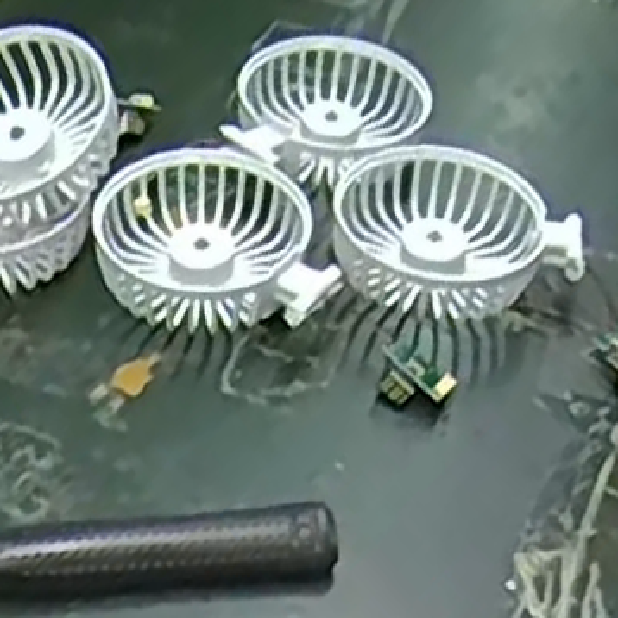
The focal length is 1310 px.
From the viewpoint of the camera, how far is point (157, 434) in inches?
19.78

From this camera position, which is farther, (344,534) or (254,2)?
(254,2)

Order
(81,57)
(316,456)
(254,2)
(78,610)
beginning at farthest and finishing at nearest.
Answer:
(254,2)
(81,57)
(316,456)
(78,610)

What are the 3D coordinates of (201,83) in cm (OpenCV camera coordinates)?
(-5.6, -11.6, 66.8)

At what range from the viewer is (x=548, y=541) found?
48.1 cm

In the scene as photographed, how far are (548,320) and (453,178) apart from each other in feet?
0.262

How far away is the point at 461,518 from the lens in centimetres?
48.6

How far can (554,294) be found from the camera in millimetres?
573

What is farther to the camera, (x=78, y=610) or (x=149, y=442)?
(x=149, y=442)

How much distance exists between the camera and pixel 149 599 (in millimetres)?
445

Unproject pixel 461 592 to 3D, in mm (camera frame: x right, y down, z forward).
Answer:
(53, 98, 463)

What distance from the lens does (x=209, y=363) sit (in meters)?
0.531

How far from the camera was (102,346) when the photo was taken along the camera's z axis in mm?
532

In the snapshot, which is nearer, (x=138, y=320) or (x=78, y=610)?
(x=78, y=610)

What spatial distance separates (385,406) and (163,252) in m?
0.117

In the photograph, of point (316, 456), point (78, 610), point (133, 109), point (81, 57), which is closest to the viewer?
point (78, 610)

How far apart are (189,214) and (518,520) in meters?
0.202

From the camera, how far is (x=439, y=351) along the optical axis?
547 mm

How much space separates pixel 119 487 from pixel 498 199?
0.218 metres

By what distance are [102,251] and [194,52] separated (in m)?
0.176

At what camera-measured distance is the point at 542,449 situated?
51.5cm

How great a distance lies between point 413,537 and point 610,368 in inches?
4.68

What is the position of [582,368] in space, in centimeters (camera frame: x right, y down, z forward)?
(11.2, 2.4, 54.5)
